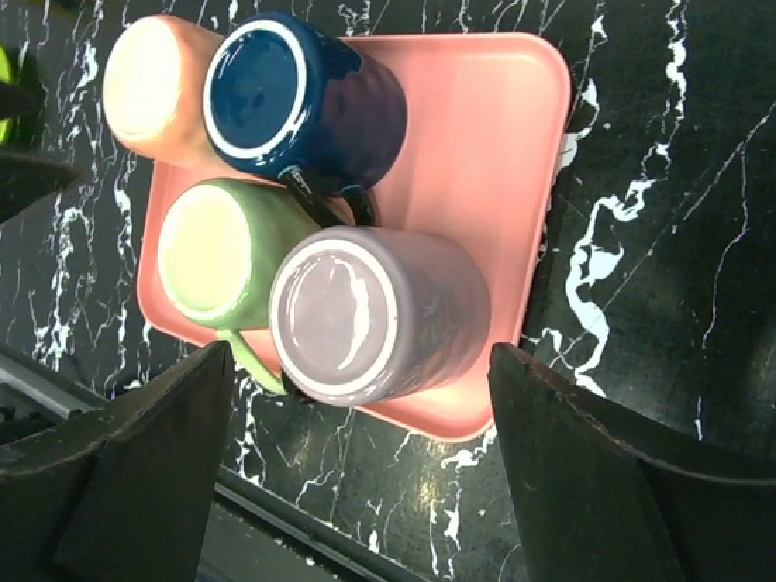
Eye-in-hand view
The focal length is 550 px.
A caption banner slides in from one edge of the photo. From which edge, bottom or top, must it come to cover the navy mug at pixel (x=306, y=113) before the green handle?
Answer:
Top
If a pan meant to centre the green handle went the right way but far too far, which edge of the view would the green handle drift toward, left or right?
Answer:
Right
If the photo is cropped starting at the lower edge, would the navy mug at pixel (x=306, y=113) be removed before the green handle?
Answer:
No
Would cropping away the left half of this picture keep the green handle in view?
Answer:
No
